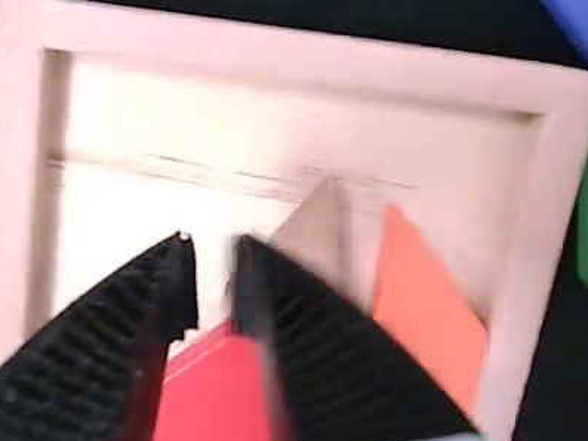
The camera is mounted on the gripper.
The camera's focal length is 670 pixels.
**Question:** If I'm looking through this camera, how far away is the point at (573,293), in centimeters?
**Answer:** About 15.9 centimeters

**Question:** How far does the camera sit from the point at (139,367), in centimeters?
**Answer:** About 9.7 centimeters

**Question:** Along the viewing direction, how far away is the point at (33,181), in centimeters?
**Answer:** About 14.7 centimeters

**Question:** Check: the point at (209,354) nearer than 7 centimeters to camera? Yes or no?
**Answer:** No

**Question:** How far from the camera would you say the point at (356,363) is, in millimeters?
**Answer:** About 101 millimeters

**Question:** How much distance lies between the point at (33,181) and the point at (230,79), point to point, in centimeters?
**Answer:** About 5.0 centimeters

